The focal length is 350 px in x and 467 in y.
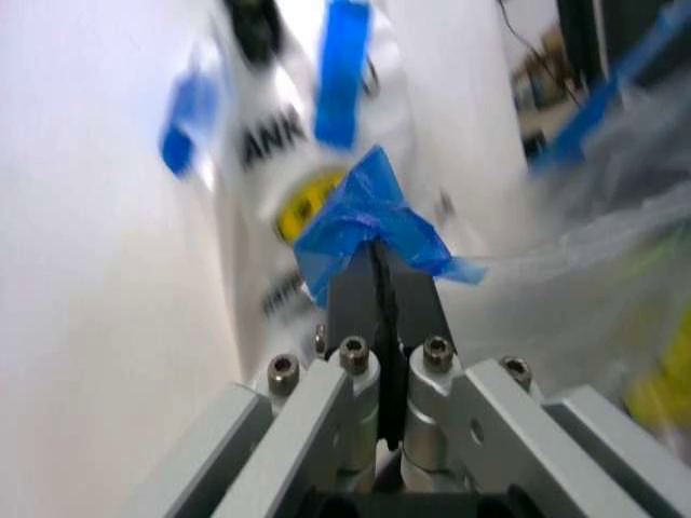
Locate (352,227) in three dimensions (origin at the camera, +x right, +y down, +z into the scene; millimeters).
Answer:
(4, -9, 127)

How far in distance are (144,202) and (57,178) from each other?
7.2 centimetres

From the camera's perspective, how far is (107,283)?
13.58 inches

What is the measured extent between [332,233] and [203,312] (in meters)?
0.30

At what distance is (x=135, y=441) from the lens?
0.36m

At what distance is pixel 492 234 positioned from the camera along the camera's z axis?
655mm

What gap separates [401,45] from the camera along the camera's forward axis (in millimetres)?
541

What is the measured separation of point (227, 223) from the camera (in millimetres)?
340

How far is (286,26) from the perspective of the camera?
415 mm

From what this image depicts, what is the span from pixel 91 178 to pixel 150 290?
0.323ft

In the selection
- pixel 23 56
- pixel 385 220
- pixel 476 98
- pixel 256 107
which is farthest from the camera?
pixel 476 98

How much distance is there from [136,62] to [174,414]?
0.28 metres

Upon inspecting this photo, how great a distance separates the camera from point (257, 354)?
39.7 cm

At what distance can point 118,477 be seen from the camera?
0.35 meters

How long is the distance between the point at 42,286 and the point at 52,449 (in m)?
0.12

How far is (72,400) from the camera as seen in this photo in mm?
331

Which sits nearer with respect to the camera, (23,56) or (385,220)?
(385,220)

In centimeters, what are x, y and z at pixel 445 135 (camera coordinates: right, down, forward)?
(17.6, -16.0, 59.2)

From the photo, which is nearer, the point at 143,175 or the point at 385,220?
the point at 385,220

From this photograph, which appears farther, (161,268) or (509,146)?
(509,146)

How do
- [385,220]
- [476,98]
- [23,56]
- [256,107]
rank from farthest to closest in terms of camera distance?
[476,98], [256,107], [23,56], [385,220]

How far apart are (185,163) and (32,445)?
24.2cm

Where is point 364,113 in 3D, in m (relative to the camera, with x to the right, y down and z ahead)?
(0.028, -0.138, 0.435)
